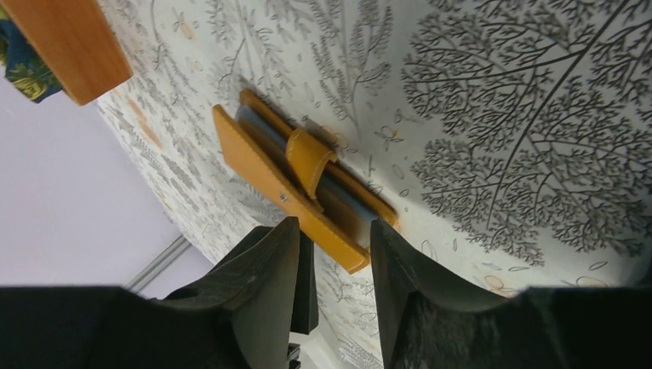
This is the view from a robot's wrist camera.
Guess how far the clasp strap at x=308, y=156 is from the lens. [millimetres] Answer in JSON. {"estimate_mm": 164}
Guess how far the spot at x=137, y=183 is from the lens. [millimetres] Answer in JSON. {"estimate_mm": 728}
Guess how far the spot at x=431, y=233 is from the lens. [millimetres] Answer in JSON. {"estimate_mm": 166}
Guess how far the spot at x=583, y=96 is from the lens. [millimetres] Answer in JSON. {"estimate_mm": 83}
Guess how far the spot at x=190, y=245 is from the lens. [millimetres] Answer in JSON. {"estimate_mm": 988}
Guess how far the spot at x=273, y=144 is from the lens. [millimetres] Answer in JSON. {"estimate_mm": 183}
